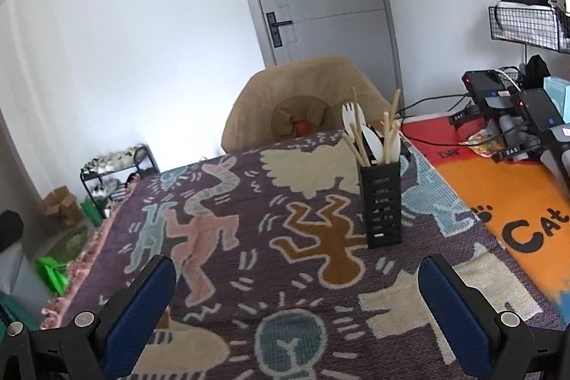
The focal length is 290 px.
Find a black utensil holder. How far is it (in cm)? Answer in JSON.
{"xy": [380, 182], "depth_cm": 30.4}
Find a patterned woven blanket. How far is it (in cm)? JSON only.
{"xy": [301, 344], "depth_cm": 25.4}
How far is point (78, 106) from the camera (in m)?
1.718
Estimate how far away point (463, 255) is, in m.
0.295
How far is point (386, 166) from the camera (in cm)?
29.4
